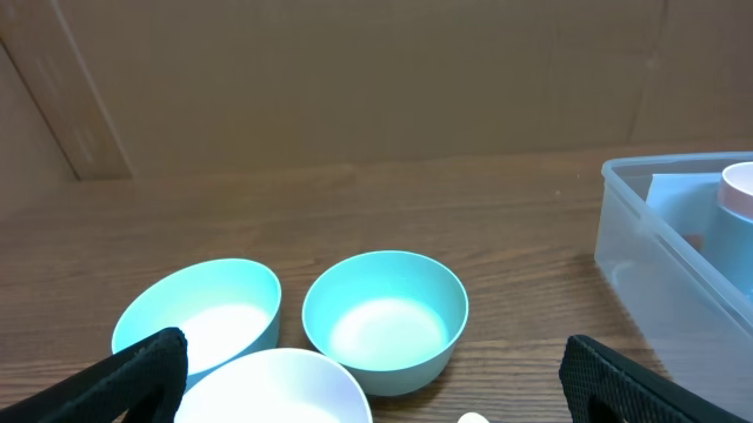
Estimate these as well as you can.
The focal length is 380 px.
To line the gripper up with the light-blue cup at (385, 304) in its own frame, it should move 0.3in to the right and 5.7in down.
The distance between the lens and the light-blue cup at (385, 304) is 13.1in.
